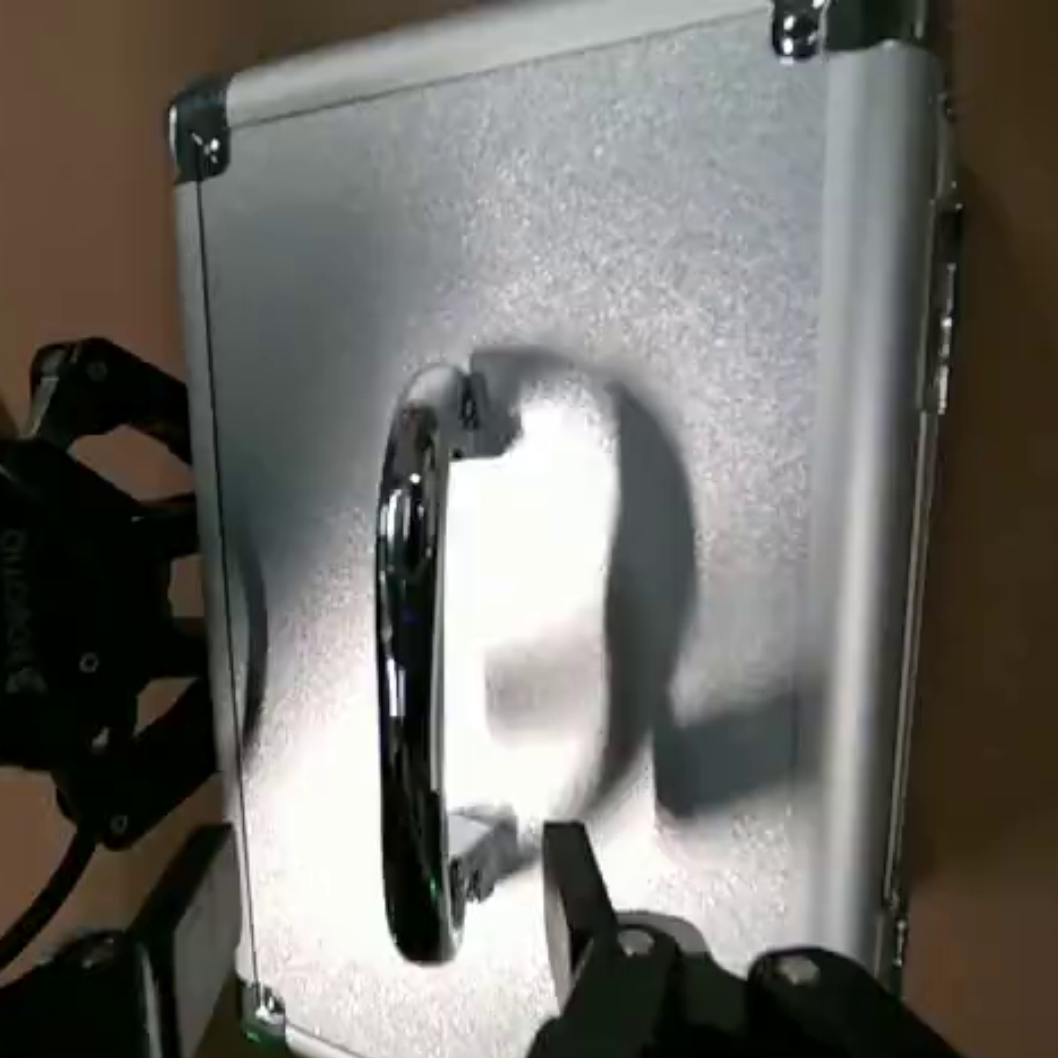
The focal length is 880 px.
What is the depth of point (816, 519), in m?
0.145
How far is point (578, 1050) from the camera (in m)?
0.080
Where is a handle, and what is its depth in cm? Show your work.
Pixel: (442, 417)
Edge pixels: (433, 961), (439, 368)
Apparent size = √((439 - 433)² + (961 - 368)²) = 593 px
Physical size ≈ 10.3 cm
Depth = focal length × physical size / apparent size = 880 × 10.3 / 593 = 15.3 cm
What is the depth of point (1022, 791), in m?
0.271
